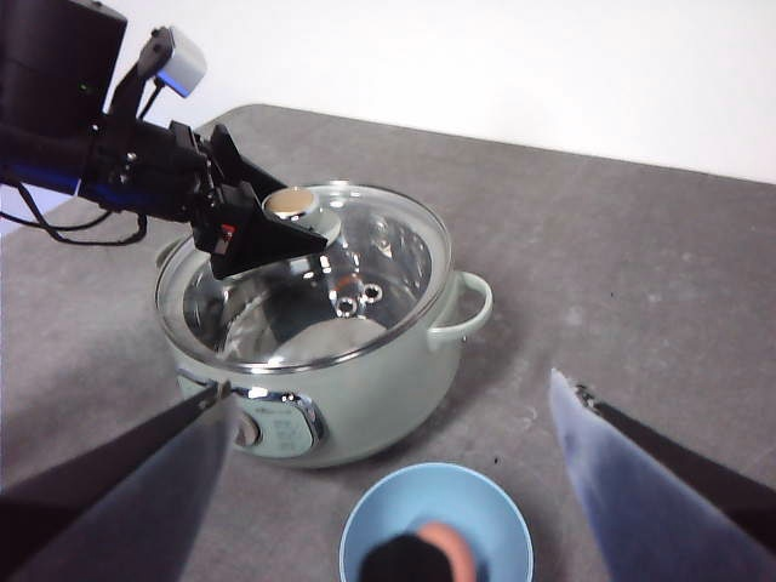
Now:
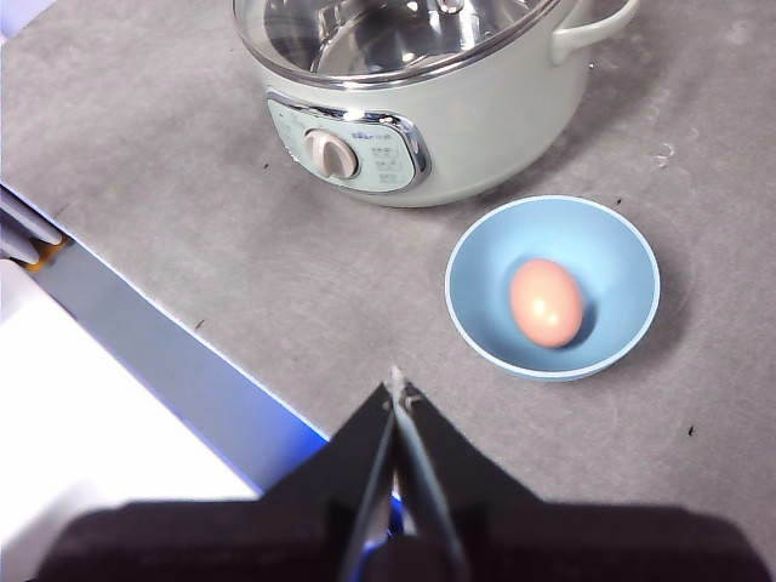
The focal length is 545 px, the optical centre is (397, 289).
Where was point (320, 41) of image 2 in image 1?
[229, 318]
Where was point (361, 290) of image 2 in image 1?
[256, 559]
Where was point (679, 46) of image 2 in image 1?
[531, 325]
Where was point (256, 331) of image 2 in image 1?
out of view
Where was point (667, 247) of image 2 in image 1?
[540, 507]
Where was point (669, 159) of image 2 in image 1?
[533, 421]
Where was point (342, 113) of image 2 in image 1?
[247, 391]
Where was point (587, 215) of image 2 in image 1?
[467, 480]
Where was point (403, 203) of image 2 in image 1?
[301, 465]
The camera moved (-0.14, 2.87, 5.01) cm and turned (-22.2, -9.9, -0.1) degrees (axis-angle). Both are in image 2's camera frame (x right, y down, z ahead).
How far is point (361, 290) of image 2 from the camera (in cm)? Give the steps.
Same point in image 1: (256, 559)
Lens distortion: small
With the camera's turn undone = (256, 559) rotated by (22.2, 9.9, 0.1) degrees = (363, 324)
Disparity in y = 324 - 290 = 34 px
Pixels from centre = 324 - 289 = 35 px
Depth = (focal length * move down - pixels from centre * move ahead) / disparity = (545 * 2.87 - 35 * 5.01) / 34 = (1564.15 - 175.35) / 34 = 1388.8 / 34 = 40.8 cm
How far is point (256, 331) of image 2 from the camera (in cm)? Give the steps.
Same point in image 1: out of view, so can't triangulate
Estimated depth ~ 41.5 cm
